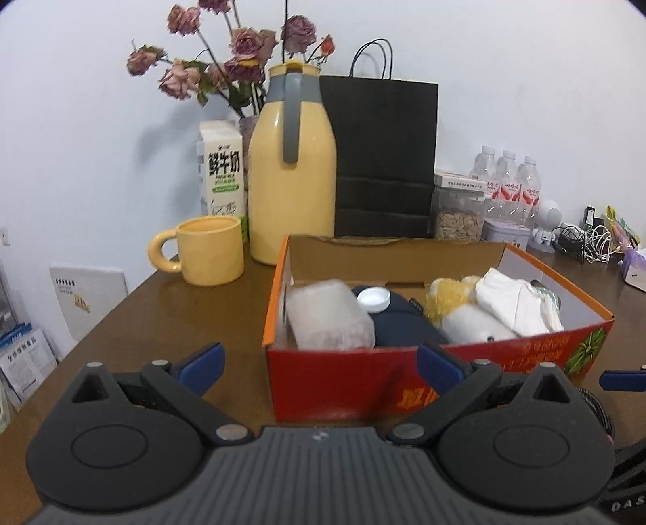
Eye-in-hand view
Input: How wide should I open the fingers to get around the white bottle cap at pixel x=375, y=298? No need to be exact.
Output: 3 cm
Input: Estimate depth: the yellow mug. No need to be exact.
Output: 37 cm
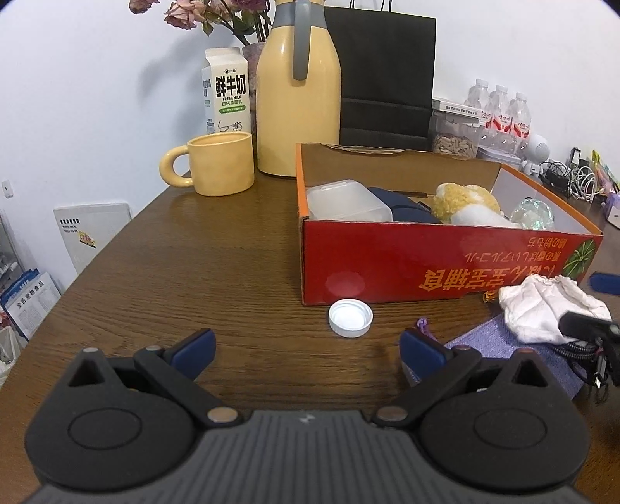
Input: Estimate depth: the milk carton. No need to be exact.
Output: 42 cm
